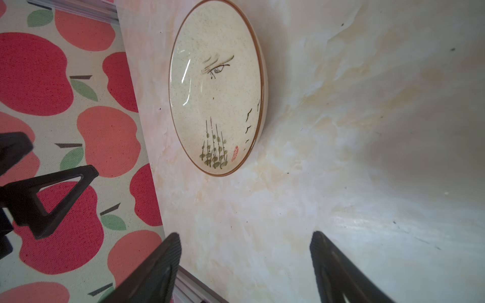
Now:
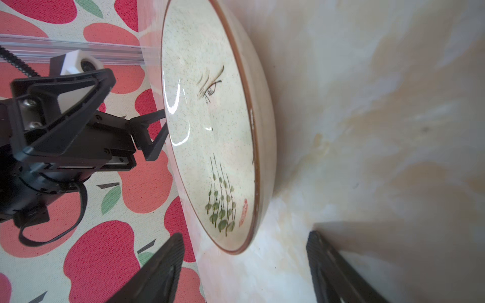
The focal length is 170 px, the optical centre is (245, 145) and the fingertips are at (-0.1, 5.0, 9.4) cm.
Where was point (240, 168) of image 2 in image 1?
[235, 125]
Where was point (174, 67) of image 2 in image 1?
[186, 44]
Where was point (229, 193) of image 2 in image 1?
[221, 145]
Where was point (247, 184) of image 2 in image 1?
[239, 136]
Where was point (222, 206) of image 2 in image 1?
[214, 154]
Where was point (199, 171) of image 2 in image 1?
[193, 130]
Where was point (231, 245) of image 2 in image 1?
[225, 171]
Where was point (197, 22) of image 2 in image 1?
[220, 21]
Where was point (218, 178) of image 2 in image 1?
[211, 136]
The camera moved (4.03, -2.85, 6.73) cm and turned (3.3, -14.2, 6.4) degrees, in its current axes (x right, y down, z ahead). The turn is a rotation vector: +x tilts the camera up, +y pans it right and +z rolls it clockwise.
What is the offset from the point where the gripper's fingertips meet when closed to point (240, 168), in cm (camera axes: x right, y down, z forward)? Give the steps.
Match in image 1: (235, 125)
Lens distortion: small
Corrected for the turn = (235, 125) rotated by (-3.3, 14.2, -6.4) degrees = (276, 134)
Parallax in x = 276 - 240 = 36 px
Pixels from centre = 276 - 245 = 31 px
Depth = (focal length * move right - pixels from centre * move ahead) / parallax = (170 * 4.03 - 31 * 6.73) / 36 = (685.1 - 208.63) / 36 = 476.47 / 36 = 13.2 cm
Right of the camera = (x - centre x) * depth / focal length = (240 - 245) * 13.2 / 170 = -0.4 cm
Down from the camera = (y - centre y) * depth / focal length = (168 - 145) * 13.2 / 170 = 1.8 cm
From the fingertips = (right, down, depth) - fingertips = (-0.4, 1.8, 13.2) - (-0.1, 5.0, 9.4) = (-0.3, -3.2, 3.8) cm
If I closed now, would that point be between the fingertips? no
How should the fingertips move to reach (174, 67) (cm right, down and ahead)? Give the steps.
Match in image 1: (186, 44)
Lens distortion: small
Corrected for the turn = (186, 44) rotated by (-3.3, 14.2, -6.4) degrees = (222, 66)
Parallax in x = 222 - 174 = 48 px
Pixels from centre = 222 - 245 = -23 px
Depth = (focal length * move right - pixels from centre * move ahead) / parallax = (170 * 4.03 - (-23) * 6.73) / 48 = (685.1 - (-154.79)) / 48 = 839.89 / 48 = 17.5 cm
Right of the camera ≈ -7.3 cm
Down from the camera ≈ -7.5 cm
From the fingertips = (right, down, depth) - fingertips = (-7.3, -7.5, 17.5) - (-0.1, 5.0, 9.4) = (-7.2, -12.5, 8.1) cm
If I closed now, would that point be between the fingertips? no
